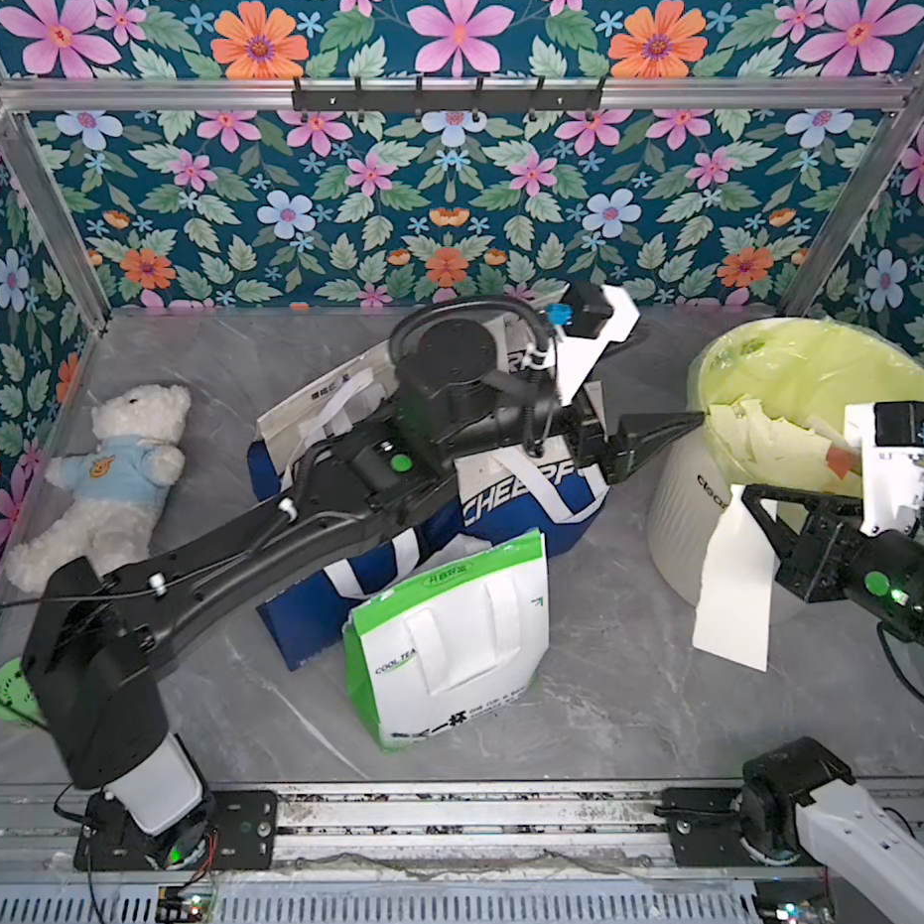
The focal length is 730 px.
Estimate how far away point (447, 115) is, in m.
0.997
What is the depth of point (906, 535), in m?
0.483
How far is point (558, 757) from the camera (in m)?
0.805
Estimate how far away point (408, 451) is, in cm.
55.1
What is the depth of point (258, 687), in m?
0.852
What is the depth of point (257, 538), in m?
0.484
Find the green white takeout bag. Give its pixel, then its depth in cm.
(471, 642), 73.8 cm
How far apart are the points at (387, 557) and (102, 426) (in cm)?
45.7
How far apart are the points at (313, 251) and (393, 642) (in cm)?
68.4
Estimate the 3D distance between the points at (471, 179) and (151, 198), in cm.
48.3
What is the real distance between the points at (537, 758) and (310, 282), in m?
0.782
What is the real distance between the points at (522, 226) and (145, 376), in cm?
63.9
